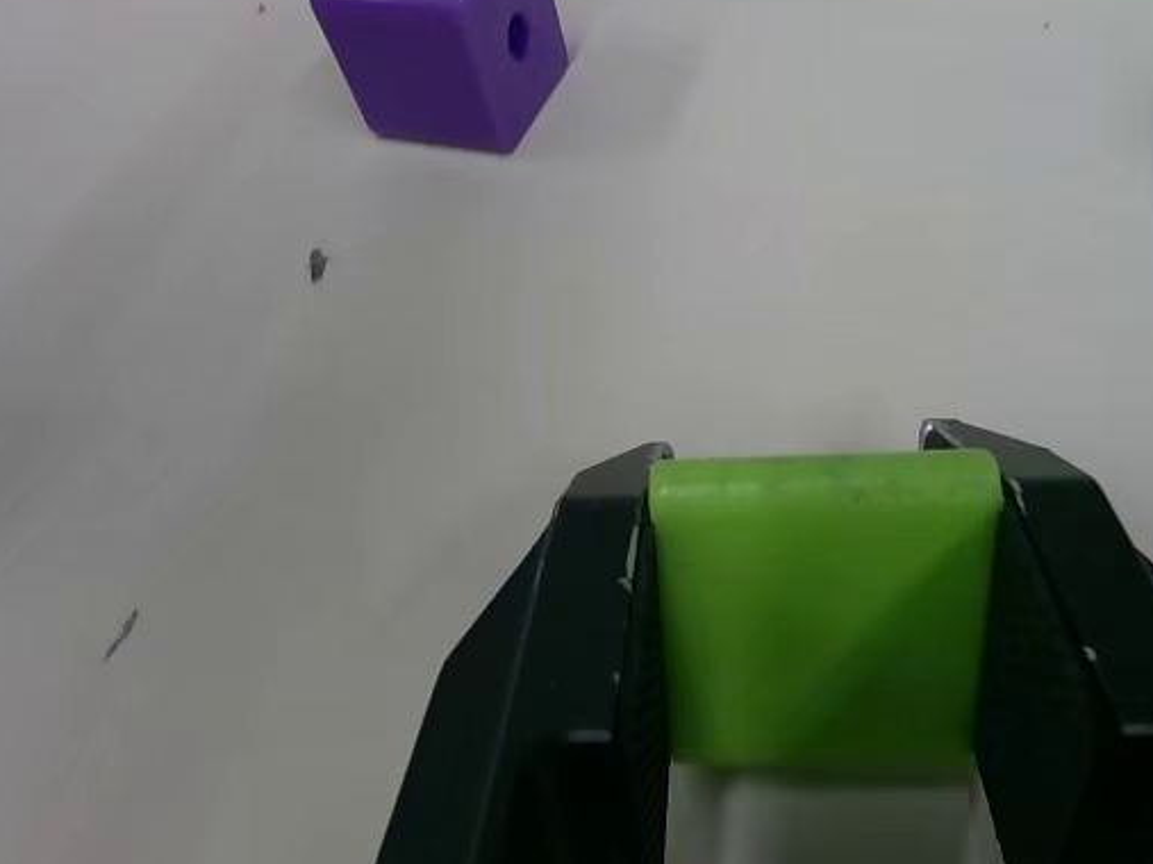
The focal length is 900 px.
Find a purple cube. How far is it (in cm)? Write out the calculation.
Location: (437, 14)
Endpoints: (326, 34), (560, 34)
Apparent size = 560 - 326 = 234 px
Actual size ~ 3.9 cm
Depth = focal length * actual size / apparent size = 900 * 3.9 / 234 = 15.0 cm
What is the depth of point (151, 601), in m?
0.11
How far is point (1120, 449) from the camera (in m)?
0.11
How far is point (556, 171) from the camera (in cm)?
15.2
